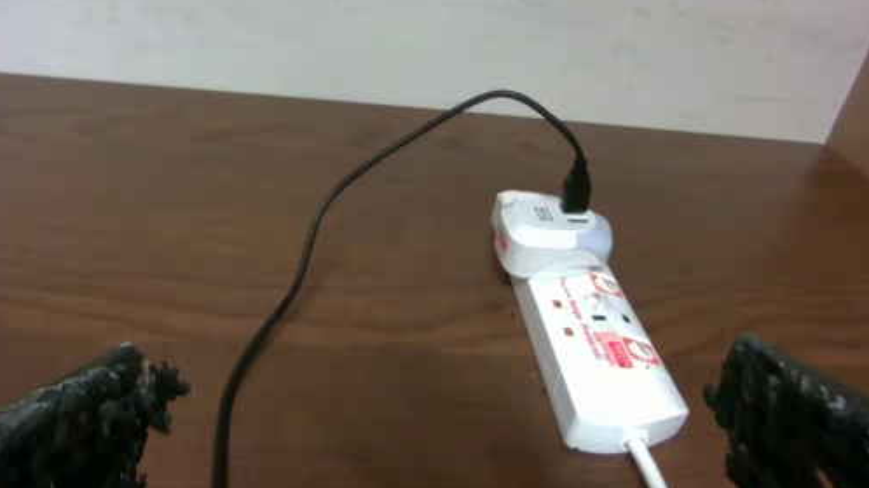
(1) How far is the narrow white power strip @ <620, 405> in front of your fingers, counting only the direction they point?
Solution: 5.4 inches.
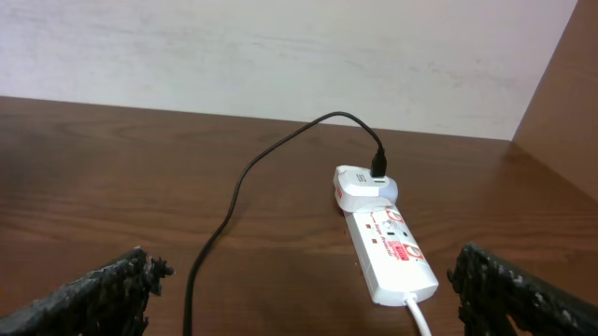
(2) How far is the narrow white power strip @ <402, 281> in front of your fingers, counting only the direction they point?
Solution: 5.4 inches.
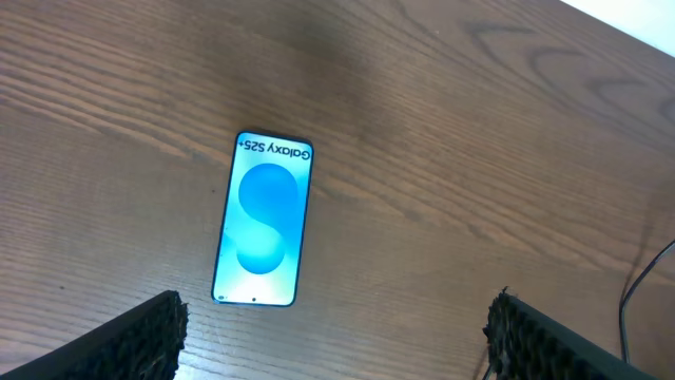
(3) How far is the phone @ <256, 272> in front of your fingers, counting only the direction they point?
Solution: 7.0 inches.
